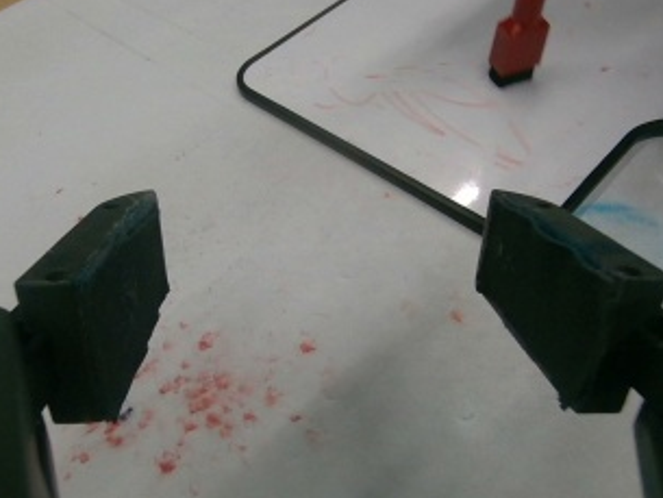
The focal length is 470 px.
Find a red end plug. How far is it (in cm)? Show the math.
Pixel: (522, 29)
Edge pixels: (496, 31), (544, 45)
Apparent span = √((544 − 496)² + (45 − 31)²) = 50 px
Actual span ≈ 1.9 cm
Depth = focal length × actual span / apparent span = 470 × 1.9 / 50 = 17.9 cm
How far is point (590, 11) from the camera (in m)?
0.212
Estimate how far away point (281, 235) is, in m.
0.169
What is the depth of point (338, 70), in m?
0.216
